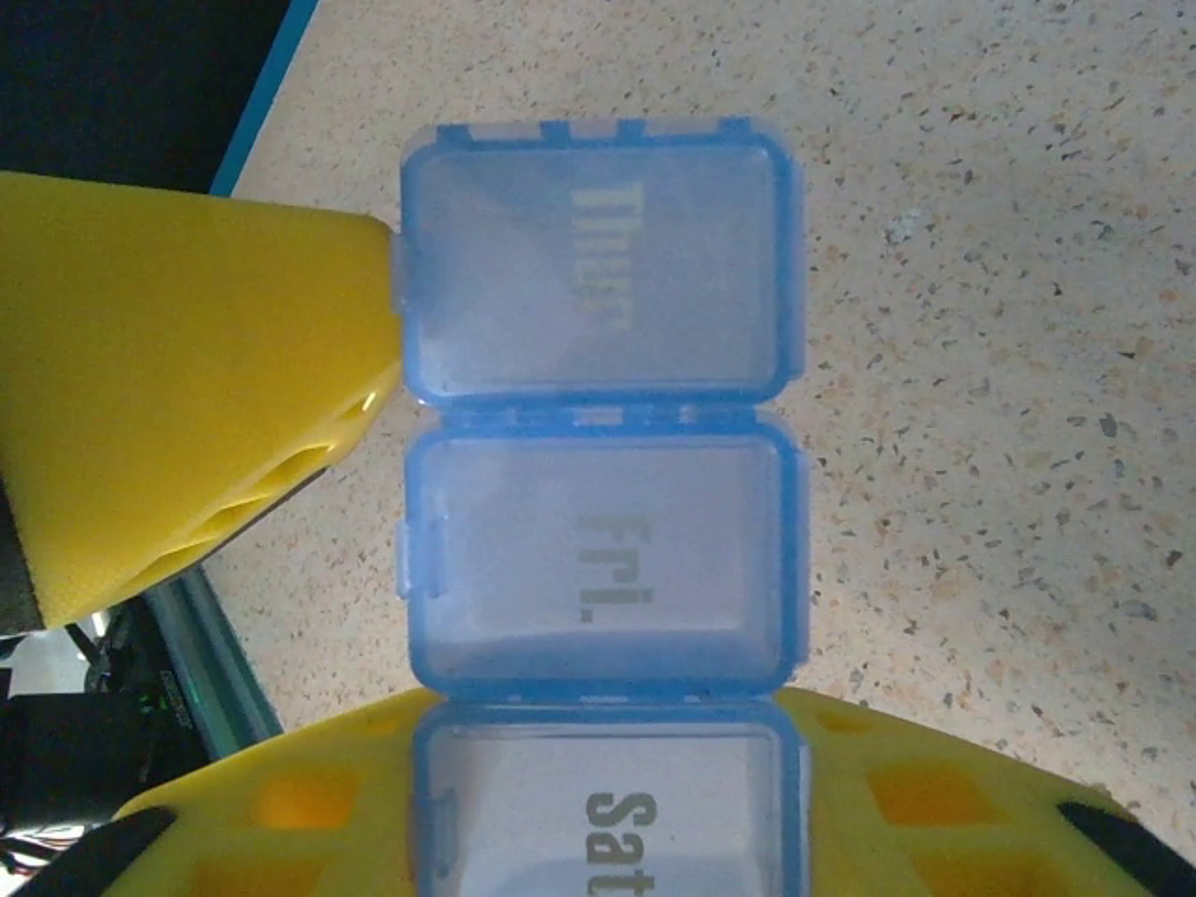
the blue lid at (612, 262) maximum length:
4 cm.
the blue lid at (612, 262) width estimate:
3 cm.
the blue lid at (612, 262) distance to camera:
7 cm.
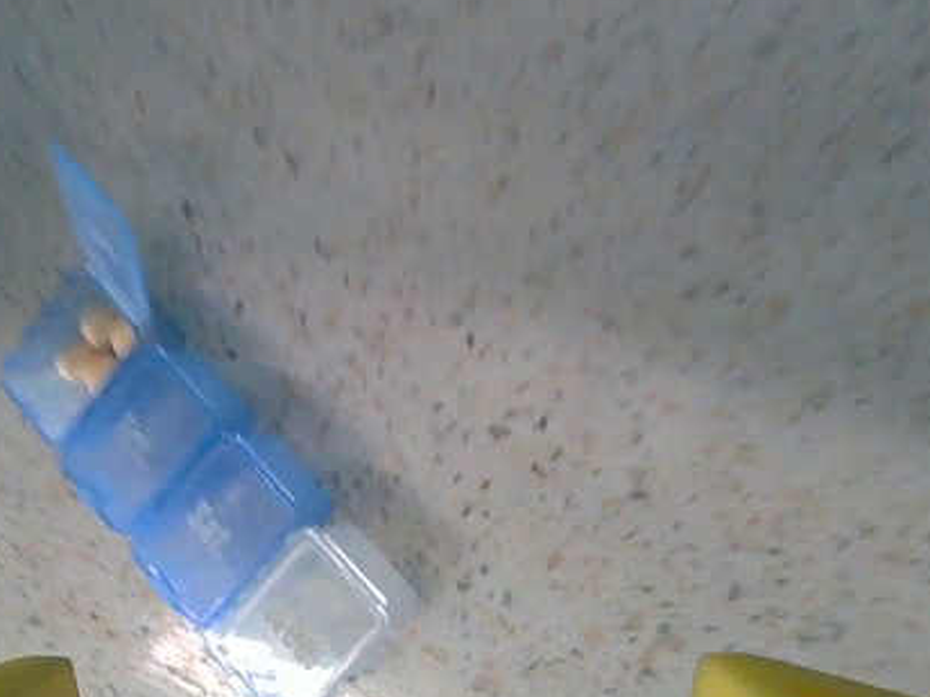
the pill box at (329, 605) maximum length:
4 cm.
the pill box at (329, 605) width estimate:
3 cm.
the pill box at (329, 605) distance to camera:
18 cm.
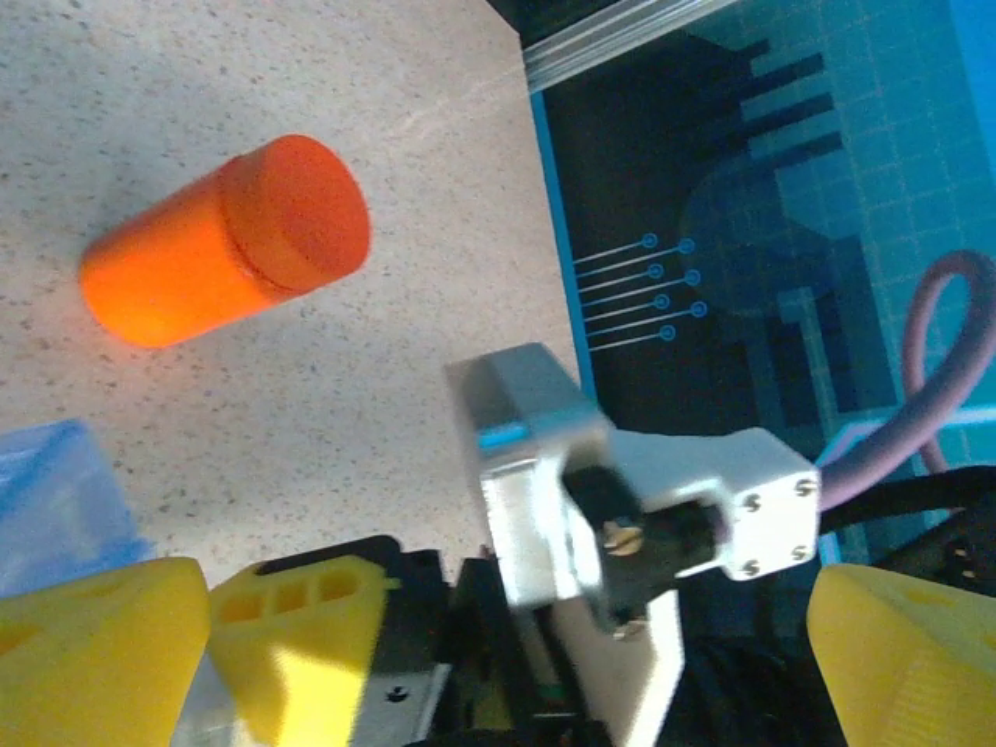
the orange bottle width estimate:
5 cm.
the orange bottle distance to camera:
19 cm.
